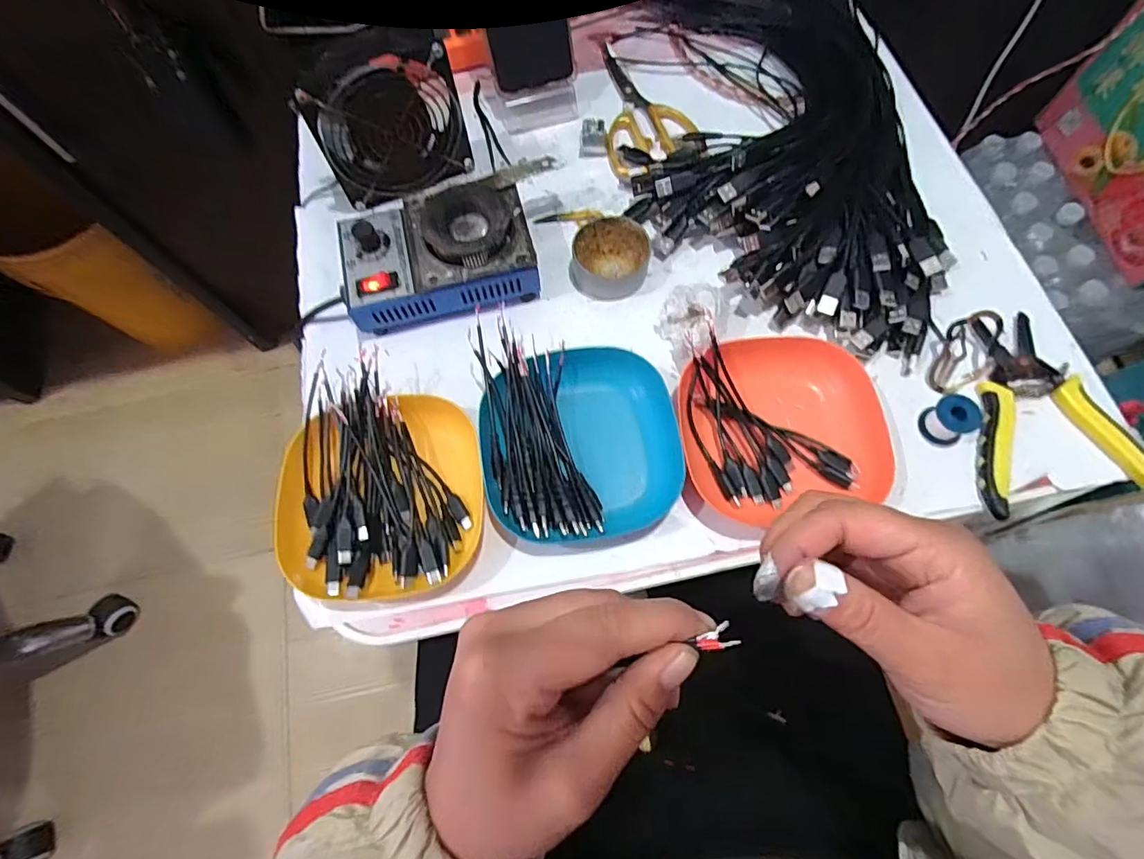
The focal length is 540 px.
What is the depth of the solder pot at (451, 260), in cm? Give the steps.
Opposite edges: (342, 277), (530, 233)
Physical size ~ 15.7 cm
Size in the image = sqrt((530 - 342)**2 + (277 - 233)**2) = 193 px
Distance = focal length * physical size / size in the image = 540 * 15.7 / 193 = 43.9 cm
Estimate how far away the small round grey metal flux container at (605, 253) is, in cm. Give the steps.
Opposite edges: (610, 216), (610, 300)
Physical size ~ 7.1 cm
Size in the image = 300 - 216 = 84 px
Distance = focal length * physical size / size in the image = 540 * 7.1 / 84 = 45.6 cm
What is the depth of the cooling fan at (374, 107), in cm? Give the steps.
Opposite edges: (356, 33), (402, 197)
Physical size ~ 14.2 cm
Size in the image = sqrt((402 - 356)**2 + (197 - 33)**2) = 170 px
Distance = focal length * physical size / size in the image = 540 * 14.2 / 170 = 45.1 cm
